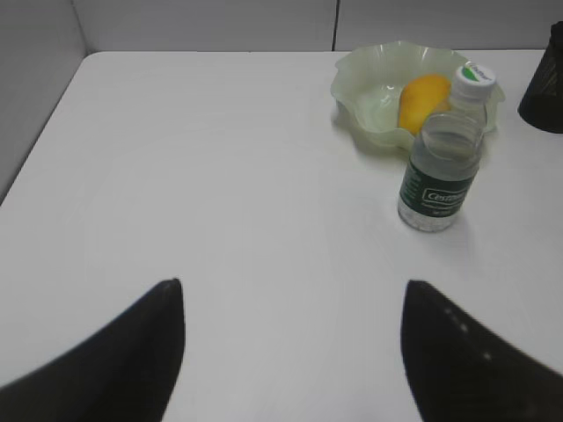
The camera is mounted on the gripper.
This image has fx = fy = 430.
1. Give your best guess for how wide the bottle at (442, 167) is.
5.5 centimeters
